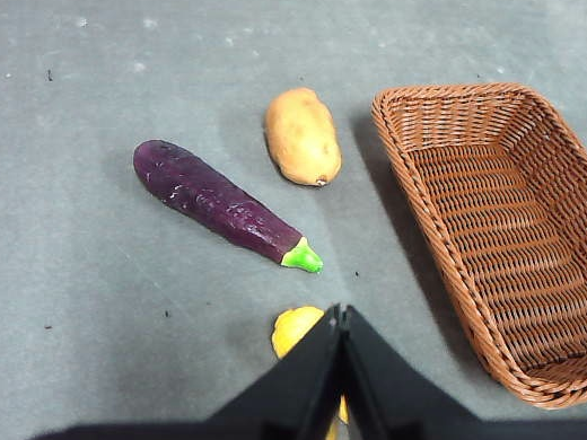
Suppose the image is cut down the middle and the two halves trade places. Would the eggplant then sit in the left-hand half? no
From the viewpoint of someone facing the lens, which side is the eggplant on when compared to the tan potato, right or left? right
